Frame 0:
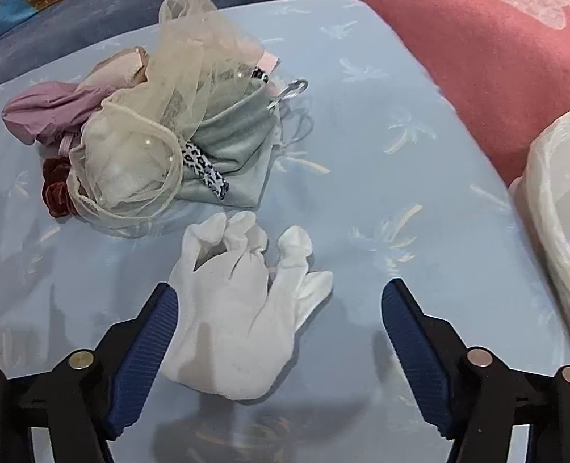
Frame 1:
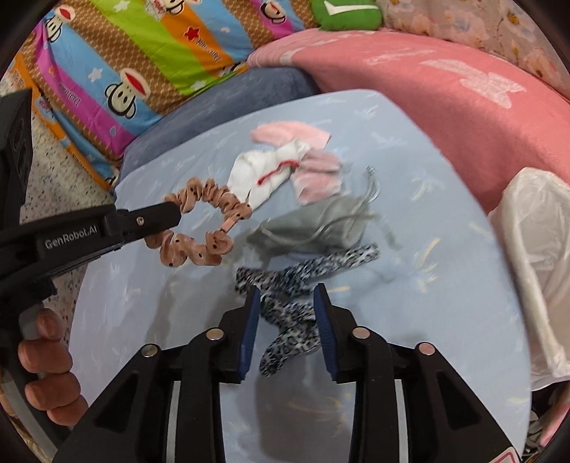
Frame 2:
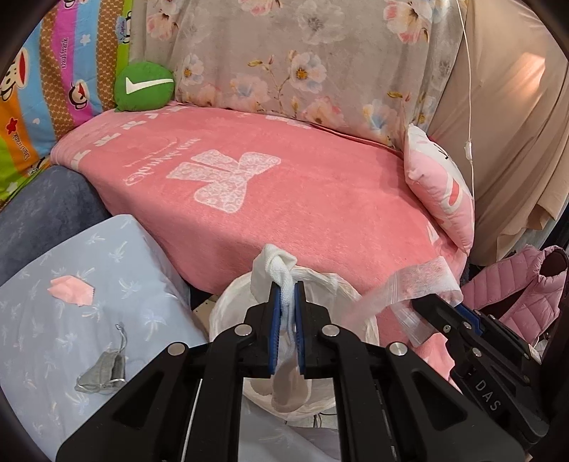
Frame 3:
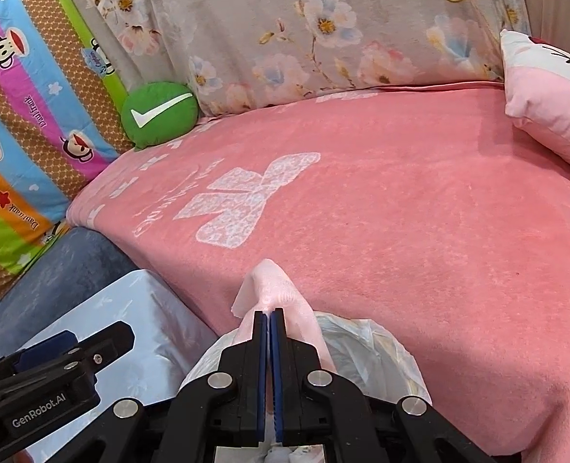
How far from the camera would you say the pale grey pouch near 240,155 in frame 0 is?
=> approximately 0.213 m
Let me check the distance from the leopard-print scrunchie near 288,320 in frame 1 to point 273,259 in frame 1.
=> approximately 0.064 m
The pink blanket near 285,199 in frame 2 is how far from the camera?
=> approximately 0.472 m
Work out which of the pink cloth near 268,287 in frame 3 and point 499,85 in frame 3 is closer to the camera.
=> the pink cloth near 268,287 in frame 3
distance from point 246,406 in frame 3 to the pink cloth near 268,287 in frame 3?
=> approximately 0.073 m
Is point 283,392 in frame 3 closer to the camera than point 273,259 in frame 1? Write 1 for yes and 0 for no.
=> 1
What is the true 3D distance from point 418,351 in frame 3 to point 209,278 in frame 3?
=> approximately 0.312 m
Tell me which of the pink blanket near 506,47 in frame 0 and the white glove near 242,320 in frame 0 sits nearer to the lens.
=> the white glove
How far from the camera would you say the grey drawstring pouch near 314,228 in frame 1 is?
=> approximately 0.161 m
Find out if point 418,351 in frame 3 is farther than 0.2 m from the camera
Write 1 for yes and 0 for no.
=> 1
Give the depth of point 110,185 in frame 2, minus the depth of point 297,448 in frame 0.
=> 0.288 m
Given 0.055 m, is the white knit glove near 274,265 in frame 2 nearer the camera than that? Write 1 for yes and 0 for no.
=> 0
